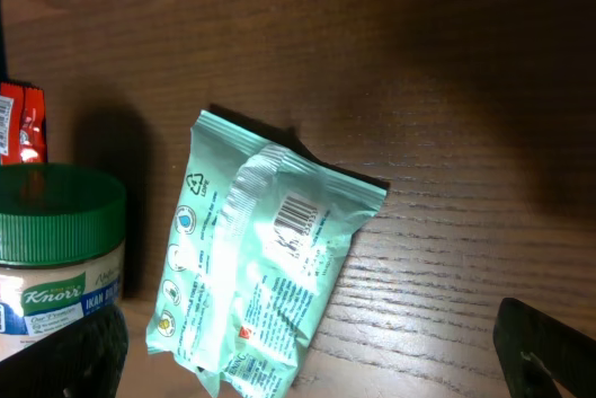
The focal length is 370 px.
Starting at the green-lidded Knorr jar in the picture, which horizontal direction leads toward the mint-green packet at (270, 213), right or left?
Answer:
right
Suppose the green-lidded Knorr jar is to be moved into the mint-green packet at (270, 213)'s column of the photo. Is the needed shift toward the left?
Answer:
no
